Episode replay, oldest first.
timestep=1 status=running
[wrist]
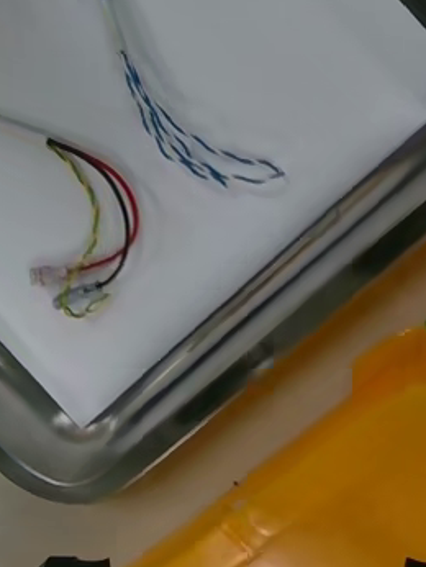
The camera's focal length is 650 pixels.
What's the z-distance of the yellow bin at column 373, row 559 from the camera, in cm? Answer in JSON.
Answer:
{"answer_cm": 27.9}
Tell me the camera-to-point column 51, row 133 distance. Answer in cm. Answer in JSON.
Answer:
{"answer_cm": 25.6}
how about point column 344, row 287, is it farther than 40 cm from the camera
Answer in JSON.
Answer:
{"answer": false}
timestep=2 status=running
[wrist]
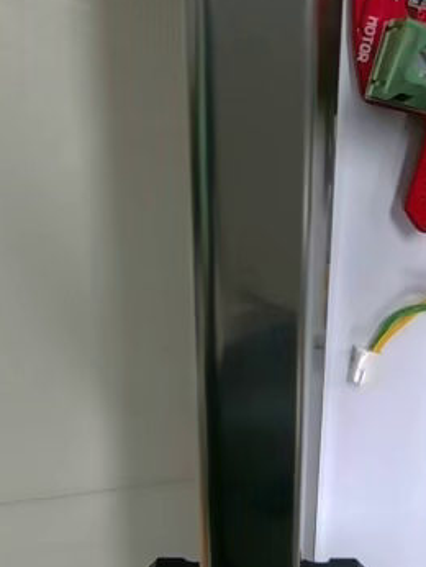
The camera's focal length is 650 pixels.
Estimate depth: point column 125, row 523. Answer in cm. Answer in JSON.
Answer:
{"answer_cm": 14.9}
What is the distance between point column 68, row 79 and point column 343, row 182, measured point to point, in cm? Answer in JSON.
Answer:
{"answer_cm": 5.6}
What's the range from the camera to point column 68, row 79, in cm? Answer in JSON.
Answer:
{"answer_cm": 11.6}
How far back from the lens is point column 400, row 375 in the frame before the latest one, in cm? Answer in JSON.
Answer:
{"answer_cm": 21.4}
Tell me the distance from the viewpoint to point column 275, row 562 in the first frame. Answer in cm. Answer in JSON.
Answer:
{"answer_cm": 29.0}
